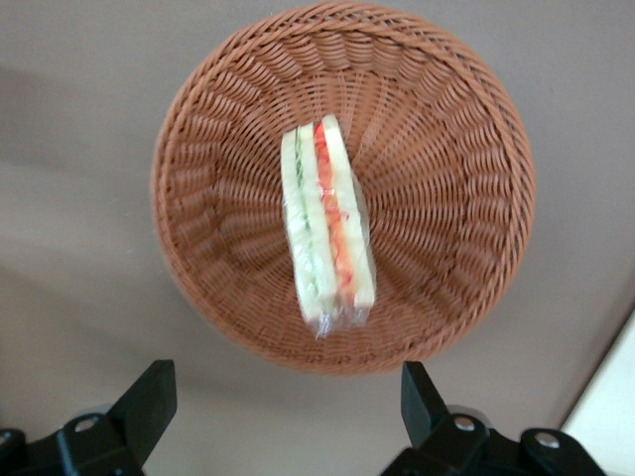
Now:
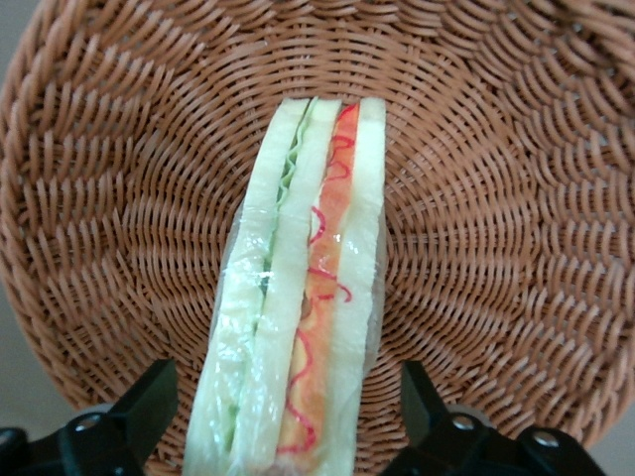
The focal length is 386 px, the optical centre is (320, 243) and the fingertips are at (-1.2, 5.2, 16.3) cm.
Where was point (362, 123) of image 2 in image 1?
[326, 131]
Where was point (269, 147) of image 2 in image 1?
[286, 162]
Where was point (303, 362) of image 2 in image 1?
[336, 250]
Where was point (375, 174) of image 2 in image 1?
[341, 154]
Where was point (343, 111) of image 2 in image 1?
[315, 128]
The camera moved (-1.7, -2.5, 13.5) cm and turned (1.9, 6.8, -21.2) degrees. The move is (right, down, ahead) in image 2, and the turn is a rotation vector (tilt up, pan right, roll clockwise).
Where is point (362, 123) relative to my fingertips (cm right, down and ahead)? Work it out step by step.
Same point in image 1: (326, 131)
Lens distortion: small
With the camera's turn undone = (326, 131) rotated by (-1.9, -6.8, 21.2) degrees = (319, 146)
Shift in x = 319 − 362 = -43 px
Pixels from centre = 319 − 320 = -1 px
Depth = (focal length × move right − pixels from centre × move ahead) / shift = (386 × (-1.7) − (-1) × 13.5) / (-43) = (-656.2 − (-13.5)) / (-43) = -642.7 / (-43) = 14.9 cm
Right of the camera = (x − centre x) × depth / focal length = (362 − 320) × 14.9 / 386 = 1.6 cm
Down from the camera = (y − centre y) × depth / focal length = (123 − 243) × 14.9 / 386 = -4.6 cm
Offset = (right, down, depth) − fingertips = (1.6, -4.6, 14.9) − (-1.2, 5.2, 16.3) = (2.8, -9.8, -1.4) cm
Between the fingers? no
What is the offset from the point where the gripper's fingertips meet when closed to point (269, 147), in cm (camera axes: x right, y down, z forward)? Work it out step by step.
Same point in image 1: (286, 162)
Lens distortion: small, but the parallax is too slight for a reliable depth
Estimated depth ≈ 14.9 cm
Right of the camera = (x − centre x) × depth / focal length = (269 − 320) × 14.9 / 386 = -2.0 cm
Down from the camera = (y − centre y) × depth / focal length = (147 − 243) × 14.9 / 386 = -3.7 cm
Offset = (right, down, depth) − fingertips = (-2.0, -3.7, 14.9) − (-1.2, 5.2, 16.3) = (-0.8, -8.9, -1.4) cm
Between the fingers? no
